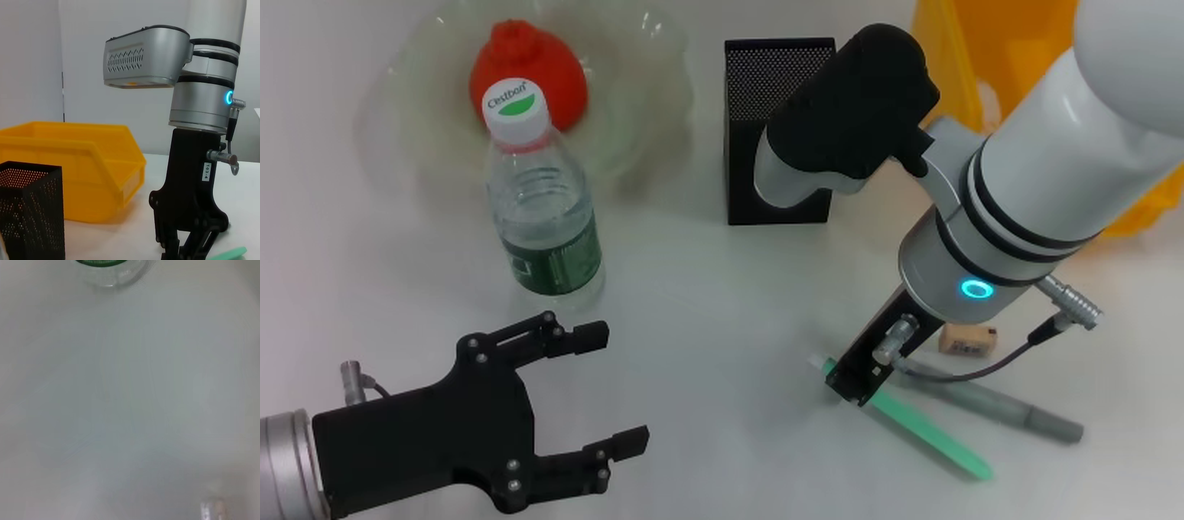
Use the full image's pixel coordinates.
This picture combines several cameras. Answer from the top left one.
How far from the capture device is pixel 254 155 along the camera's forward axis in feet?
8.519

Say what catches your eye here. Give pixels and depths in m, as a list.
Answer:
- trash can [74, 162]: 0.438 m
- pen holder [20, 211]: 0.294 m

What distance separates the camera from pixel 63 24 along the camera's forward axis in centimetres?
85.8

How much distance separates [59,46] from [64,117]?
0.625 ft

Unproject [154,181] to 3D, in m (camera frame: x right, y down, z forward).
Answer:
(0.047, 0.100, 0.638)

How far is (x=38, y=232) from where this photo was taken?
12.48 inches

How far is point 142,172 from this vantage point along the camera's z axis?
1.746ft

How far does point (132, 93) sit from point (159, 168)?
0.749 feet

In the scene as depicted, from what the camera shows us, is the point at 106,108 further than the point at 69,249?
Yes

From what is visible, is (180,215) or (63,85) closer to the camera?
(180,215)

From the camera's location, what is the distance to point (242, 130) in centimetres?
257.8

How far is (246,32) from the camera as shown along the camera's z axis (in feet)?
7.970

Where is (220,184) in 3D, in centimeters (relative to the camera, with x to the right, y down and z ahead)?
(16.8, 10.2, 62.3)

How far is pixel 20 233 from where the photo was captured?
29.7cm

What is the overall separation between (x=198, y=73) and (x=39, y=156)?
25.6 centimetres

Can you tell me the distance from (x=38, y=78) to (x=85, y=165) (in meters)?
0.409

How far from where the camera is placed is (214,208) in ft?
1.095

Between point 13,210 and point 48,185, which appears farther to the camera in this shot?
point 48,185
